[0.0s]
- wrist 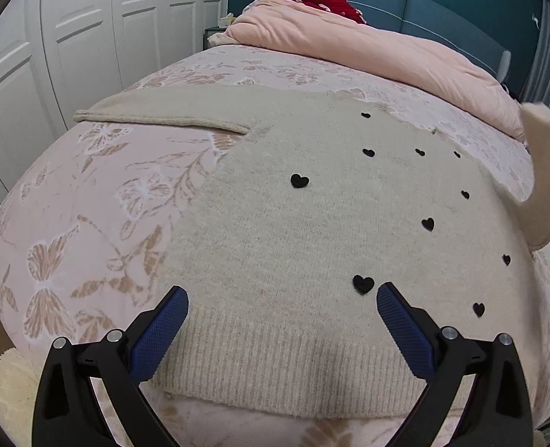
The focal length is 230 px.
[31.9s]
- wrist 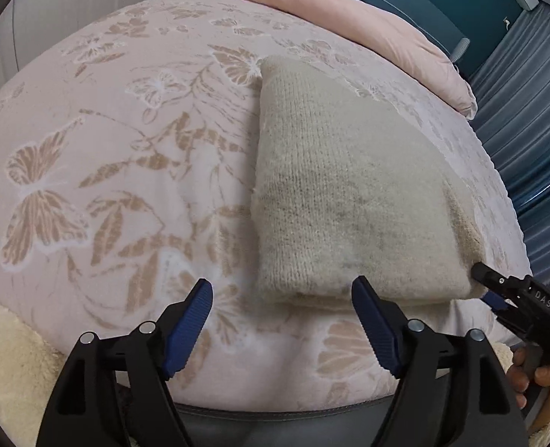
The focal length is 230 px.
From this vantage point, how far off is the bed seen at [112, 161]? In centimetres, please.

14.1 centimeters

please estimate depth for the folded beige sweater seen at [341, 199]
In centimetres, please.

12.1 centimeters

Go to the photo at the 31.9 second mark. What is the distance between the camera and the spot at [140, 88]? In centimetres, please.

18.2 centimeters

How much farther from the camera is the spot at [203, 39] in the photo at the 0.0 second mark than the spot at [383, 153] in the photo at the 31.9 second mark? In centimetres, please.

116.0 centimeters

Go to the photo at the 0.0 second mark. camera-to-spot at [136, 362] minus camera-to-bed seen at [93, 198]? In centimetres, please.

-15.1 centimeters

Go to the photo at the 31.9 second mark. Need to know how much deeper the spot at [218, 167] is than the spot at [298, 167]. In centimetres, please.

5.3 centimeters

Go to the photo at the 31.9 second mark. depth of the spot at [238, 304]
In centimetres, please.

13.8 centimeters

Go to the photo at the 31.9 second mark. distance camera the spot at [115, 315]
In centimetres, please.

10.6 centimeters

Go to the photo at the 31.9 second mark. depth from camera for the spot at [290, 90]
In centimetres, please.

16.2 centimeters

